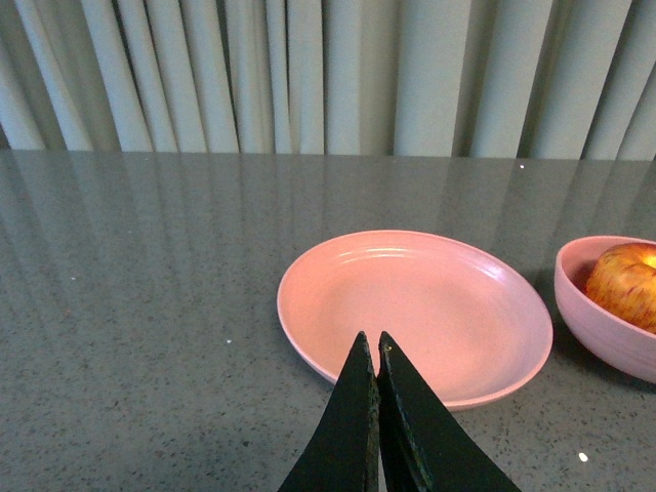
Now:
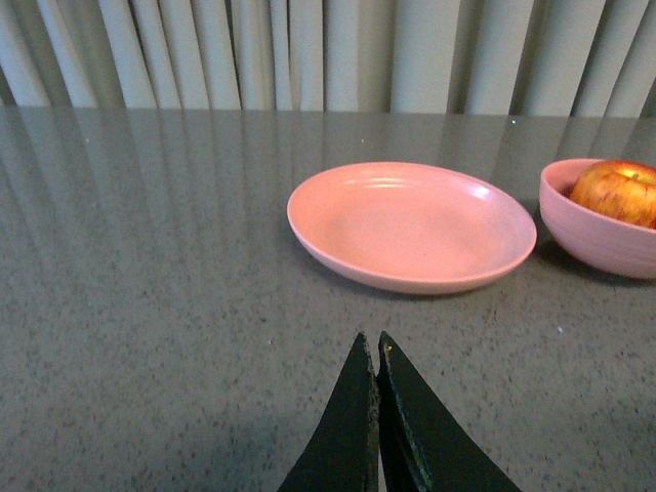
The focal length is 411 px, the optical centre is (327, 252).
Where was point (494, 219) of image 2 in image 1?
[504, 304]
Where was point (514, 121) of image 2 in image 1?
[522, 165]
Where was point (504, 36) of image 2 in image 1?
[511, 80]
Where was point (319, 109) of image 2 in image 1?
[319, 151]
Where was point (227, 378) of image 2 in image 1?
out of view
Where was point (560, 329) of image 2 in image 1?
[583, 457]
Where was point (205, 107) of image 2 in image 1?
[202, 149]
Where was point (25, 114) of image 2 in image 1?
[19, 159]
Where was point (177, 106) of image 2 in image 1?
[174, 148]
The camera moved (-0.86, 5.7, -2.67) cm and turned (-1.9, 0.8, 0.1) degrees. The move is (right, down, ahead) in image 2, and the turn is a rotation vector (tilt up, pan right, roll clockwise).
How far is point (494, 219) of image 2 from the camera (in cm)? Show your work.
Match in image 1: (504, 304)
Lens distortion: small
Corrected for the turn = (504, 304) rotated by (1.9, -0.8, -0.1) degrees = (497, 290)
Disparity in y = 290 - 219 = 71 px
Pixels from centre = 290 - 252 = 38 px
Depth = (focal length * move down - pixels from centre * move ahead) / disparity = (411 * 5.7 - 38 * (-2.67)) / 71 = (2342.7 - (-101.46)) / 71 = 2444.16 / 71 = 34.4 cm
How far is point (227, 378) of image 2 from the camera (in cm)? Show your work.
Match in image 1: out of view, so can't triangulate
Estimated depth ≈ 21.8 cm
